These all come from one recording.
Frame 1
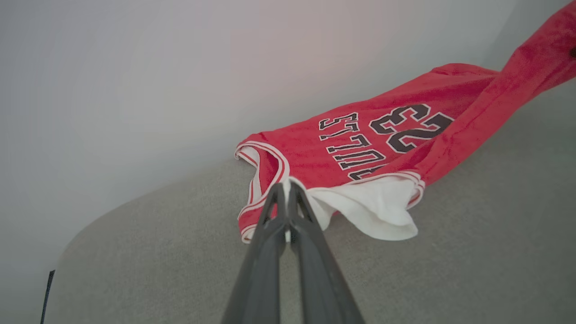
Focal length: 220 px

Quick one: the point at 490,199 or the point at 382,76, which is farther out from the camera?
the point at 382,76

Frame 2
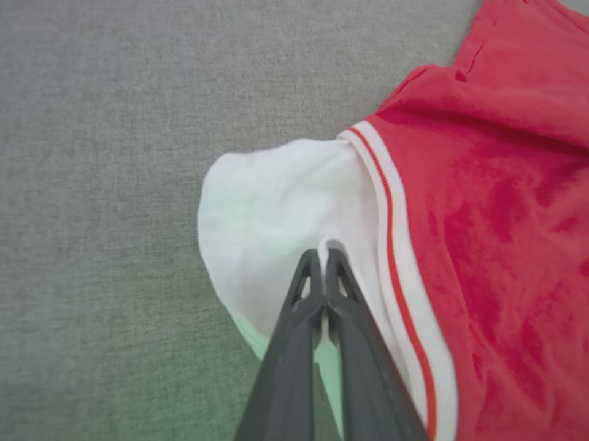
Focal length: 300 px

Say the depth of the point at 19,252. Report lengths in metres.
roughly 0.112m

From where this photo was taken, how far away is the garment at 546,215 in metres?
roughly 0.118m

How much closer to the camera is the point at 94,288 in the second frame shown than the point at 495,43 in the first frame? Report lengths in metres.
0.349m

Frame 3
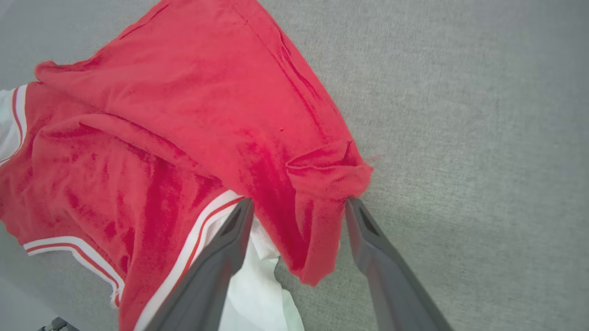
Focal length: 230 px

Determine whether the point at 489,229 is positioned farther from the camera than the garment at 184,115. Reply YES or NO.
NO

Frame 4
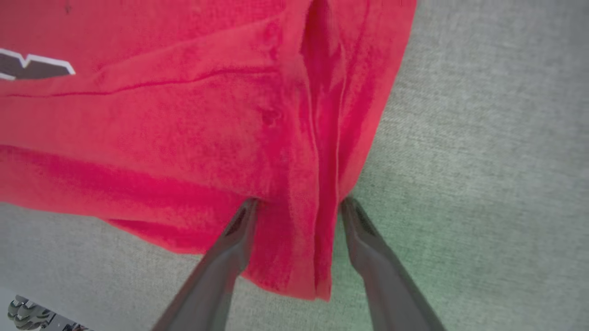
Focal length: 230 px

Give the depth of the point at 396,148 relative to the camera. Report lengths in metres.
roughly 0.095m

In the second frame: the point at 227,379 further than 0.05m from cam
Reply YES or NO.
YES

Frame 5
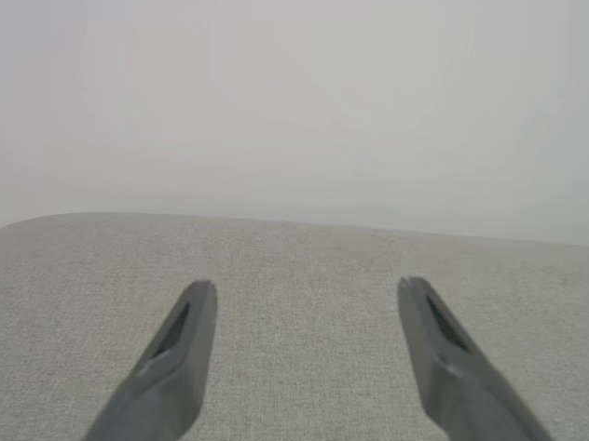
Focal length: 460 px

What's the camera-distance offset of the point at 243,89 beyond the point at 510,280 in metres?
roughly 0.111m

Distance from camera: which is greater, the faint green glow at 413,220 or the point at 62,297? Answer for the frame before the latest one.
the point at 62,297

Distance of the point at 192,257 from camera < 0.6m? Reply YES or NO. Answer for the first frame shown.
YES

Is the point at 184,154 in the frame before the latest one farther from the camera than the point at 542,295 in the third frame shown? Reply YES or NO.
NO

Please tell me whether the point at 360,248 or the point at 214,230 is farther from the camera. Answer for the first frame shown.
the point at 214,230

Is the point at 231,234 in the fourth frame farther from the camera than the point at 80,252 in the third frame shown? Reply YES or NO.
NO

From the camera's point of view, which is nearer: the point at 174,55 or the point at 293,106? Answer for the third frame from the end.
the point at 293,106

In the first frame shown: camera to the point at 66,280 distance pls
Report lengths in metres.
roughly 0.278m

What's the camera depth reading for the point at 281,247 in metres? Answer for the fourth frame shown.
roughly 0.104m

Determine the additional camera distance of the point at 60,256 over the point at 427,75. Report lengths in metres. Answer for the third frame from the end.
roughly 0.038m

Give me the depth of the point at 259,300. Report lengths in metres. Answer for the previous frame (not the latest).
roughly 0.116m

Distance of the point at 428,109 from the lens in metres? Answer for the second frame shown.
roughly 0.124m

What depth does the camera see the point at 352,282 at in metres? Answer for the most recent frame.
roughly 0.373m

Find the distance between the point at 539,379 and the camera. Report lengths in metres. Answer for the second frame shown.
roughly 0.100m

